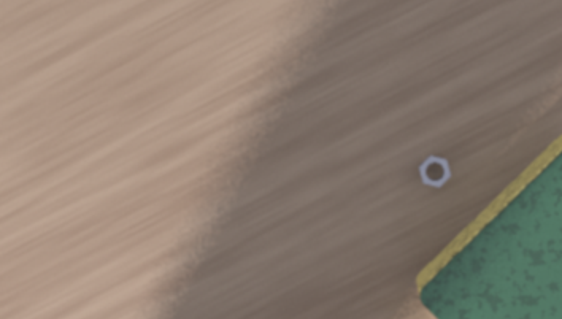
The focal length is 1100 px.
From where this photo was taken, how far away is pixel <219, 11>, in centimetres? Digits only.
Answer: 38.4
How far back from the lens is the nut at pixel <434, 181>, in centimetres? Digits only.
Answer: 37.7
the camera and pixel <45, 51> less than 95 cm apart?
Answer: yes
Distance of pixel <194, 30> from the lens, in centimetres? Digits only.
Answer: 38.5
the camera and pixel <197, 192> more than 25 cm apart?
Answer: yes
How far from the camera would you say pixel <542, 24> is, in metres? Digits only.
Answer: 0.375
